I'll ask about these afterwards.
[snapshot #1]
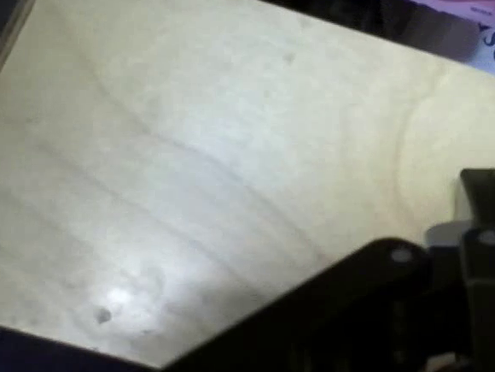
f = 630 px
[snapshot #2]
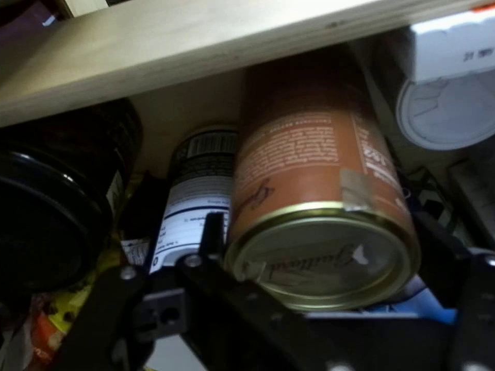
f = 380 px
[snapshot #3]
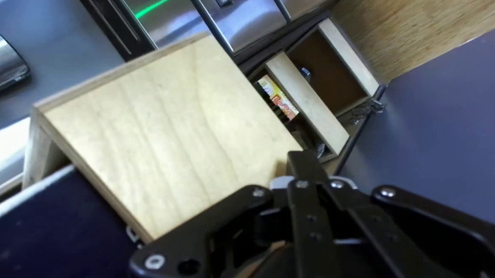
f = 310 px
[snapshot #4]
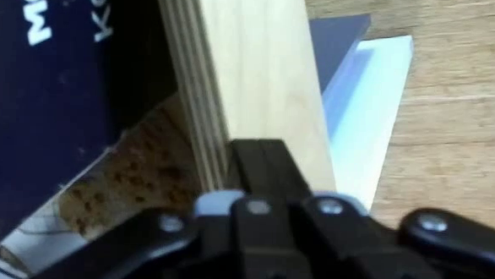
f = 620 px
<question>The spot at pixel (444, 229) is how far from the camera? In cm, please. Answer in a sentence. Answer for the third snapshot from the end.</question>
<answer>The depth is 14 centimeters.</answer>
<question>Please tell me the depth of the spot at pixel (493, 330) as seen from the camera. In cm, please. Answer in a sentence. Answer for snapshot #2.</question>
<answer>It's roughly 8 centimeters from the lens.</answer>
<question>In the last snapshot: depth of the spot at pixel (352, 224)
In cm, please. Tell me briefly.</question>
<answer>Around 13 centimeters.</answer>
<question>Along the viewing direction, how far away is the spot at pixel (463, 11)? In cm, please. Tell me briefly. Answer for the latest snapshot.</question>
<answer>137 centimeters, roughly.</answer>
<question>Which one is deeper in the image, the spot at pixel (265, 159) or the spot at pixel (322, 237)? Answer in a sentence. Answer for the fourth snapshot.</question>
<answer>That would be the spot at pixel (265, 159).</answer>
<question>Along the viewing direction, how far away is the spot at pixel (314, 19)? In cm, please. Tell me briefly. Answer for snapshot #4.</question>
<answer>Roughly 146 centimeters.</answer>
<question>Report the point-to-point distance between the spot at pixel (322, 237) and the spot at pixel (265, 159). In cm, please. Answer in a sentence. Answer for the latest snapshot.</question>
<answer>It comes to 4 centimeters.</answer>
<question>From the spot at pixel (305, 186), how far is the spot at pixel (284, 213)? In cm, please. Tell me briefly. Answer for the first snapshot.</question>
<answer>approx 1 centimeter</answer>
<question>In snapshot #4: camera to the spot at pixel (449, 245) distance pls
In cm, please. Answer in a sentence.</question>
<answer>The camera is 12 centimeters from the spot at pixel (449, 245).</answer>
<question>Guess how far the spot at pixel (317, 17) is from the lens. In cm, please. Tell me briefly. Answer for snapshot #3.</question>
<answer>About 110 centimeters.</answer>
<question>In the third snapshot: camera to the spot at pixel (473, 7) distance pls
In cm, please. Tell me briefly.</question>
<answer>Estimated at 103 centimeters.</answer>
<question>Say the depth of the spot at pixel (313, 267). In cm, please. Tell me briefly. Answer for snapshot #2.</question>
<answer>Depth: 15 centimeters.</answer>
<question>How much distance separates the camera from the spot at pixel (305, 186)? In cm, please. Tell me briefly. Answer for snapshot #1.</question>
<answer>17 centimeters or so.</answer>
